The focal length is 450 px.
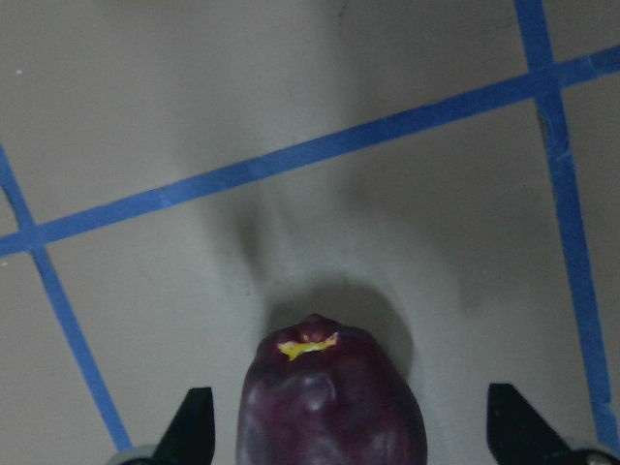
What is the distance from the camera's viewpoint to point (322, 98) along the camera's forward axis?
0.611 ft

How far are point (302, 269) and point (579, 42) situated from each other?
0.474ft

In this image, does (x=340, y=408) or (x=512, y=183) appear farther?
(x=512, y=183)

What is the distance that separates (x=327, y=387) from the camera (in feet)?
0.540

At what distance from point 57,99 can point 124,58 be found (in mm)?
36

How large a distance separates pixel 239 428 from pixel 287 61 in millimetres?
148

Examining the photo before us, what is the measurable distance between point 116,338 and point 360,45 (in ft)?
0.584

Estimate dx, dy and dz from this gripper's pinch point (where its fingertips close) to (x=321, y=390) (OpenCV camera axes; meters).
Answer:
(-0.009, 0.000, 0.004)

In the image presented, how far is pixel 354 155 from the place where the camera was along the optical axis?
0.191 meters

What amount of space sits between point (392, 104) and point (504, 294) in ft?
0.320

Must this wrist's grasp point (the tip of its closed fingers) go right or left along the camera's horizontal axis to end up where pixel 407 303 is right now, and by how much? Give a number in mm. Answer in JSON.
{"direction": "right", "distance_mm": 31}

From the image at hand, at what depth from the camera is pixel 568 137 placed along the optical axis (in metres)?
0.182

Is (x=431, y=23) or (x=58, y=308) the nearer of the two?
(x=431, y=23)

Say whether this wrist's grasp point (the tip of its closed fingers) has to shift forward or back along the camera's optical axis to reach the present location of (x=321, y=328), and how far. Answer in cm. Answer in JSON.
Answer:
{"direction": "forward", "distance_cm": 2.5}

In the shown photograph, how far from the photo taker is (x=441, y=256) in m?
0.199

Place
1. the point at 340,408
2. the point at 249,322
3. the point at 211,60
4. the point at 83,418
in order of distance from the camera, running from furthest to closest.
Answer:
the point at 83,418 > the point at 249,322 > the point at 211,60 > the point at 340,408

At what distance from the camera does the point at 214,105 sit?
190 millimetres

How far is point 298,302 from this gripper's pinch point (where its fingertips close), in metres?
0.059

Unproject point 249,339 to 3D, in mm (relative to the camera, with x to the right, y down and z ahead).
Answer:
(-31, 51, 217)

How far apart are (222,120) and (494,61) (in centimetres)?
11.3

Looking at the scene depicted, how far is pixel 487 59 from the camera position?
0.177 meters

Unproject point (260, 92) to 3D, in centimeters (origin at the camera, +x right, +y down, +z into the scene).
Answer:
(-2.2, -5.9, 18.8)

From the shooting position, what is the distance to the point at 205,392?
0.141m

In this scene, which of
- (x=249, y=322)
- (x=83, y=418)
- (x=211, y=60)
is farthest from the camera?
(x=83, y=418)

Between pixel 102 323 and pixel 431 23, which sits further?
pixel 102 323

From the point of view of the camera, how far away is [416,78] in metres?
0.181

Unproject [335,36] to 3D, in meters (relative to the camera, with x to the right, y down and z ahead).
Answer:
(0.009, -0.079, 0.180)
